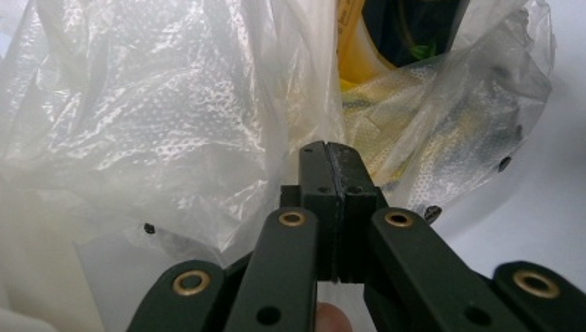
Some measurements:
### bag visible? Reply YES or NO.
YES

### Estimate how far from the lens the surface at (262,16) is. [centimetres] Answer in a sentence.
The range from the camera to the surface at (262,16) is 13.3 centimetres.

